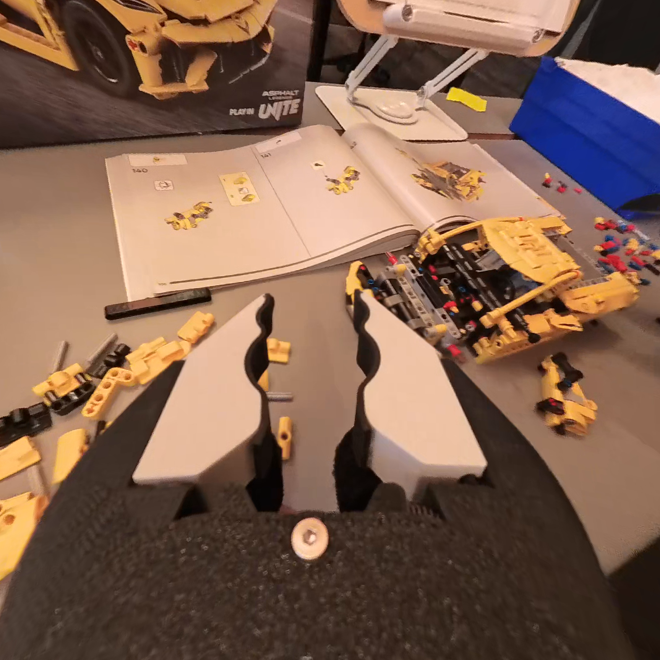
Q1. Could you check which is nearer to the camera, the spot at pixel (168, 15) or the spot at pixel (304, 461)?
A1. The spot at pixel (304, 461)

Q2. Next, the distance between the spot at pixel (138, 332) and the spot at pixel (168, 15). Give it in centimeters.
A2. 29.1 centimetres

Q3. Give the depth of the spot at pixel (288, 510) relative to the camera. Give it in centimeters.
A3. 17.3 centimetres

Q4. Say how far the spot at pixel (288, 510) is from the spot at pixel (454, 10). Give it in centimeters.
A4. 51.2 centimetres

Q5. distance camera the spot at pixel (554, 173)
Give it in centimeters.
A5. 50.6 centimetres

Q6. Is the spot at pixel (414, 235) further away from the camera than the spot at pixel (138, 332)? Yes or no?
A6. Yes

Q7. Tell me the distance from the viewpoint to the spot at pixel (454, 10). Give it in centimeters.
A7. 34.2 centimetres

